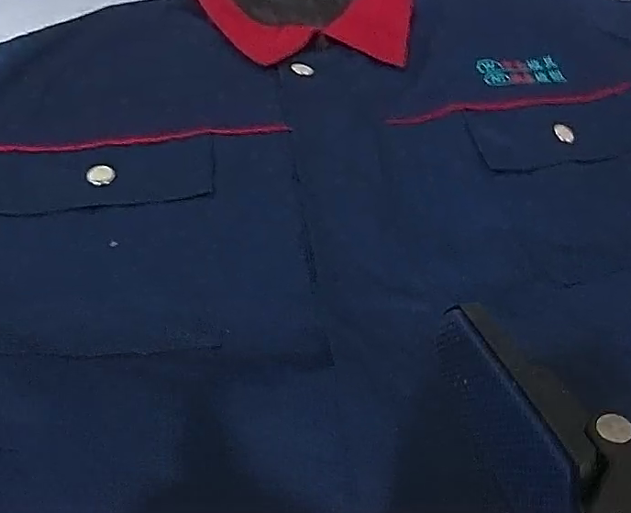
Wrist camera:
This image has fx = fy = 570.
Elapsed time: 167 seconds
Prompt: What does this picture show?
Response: A navy work shirt or jacket with a red collar lies spread out, with part of a gripper visible at the lower right.

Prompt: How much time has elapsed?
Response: 167 seconds have elapsed.

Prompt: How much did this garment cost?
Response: Can't tell from the photo.

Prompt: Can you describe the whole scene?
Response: A dark navy work garment with a red collar and red piping fills most of the view. It has chest pockets with flaps and shiny round buttons, and small teal and red embroidery above one pocket. A dark gripper finger reaches in from the lower right, and a bit of pale surface shows at the top left.

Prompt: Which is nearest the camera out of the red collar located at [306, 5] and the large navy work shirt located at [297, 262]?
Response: large navy work shirt

